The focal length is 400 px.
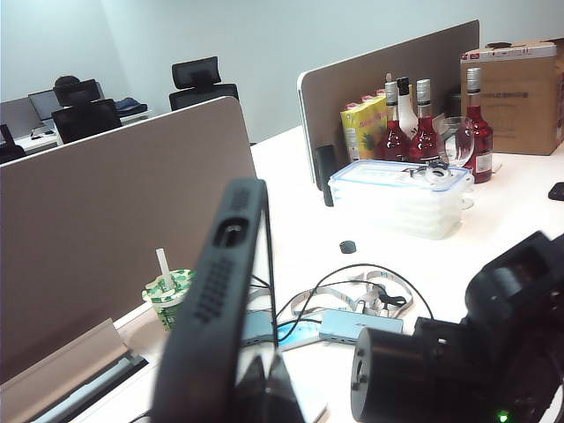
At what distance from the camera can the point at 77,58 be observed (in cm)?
416.9

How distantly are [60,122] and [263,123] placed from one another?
1.564 m

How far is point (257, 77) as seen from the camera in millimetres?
2928

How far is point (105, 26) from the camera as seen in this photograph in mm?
4296

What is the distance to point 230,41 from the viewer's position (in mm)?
2991

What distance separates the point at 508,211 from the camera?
0.889 meters

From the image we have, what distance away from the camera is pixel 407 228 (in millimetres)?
865

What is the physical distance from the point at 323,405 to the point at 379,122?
31.64 inches

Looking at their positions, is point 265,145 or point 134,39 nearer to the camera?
point 265,145

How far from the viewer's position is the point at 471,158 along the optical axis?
1.012 m

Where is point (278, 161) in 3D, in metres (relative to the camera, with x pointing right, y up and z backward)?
(-0.045, 0.201, -1.577)

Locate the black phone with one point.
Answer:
(557,191)

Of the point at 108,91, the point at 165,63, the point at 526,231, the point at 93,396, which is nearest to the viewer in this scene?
the point at 93,396

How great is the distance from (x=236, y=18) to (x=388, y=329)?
2.760 meters

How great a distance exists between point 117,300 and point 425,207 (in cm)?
61.8

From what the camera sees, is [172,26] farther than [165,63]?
No

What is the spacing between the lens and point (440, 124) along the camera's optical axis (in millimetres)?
1143

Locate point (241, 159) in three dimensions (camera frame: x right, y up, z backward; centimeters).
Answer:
(-10.7, 12.0, -89.4)
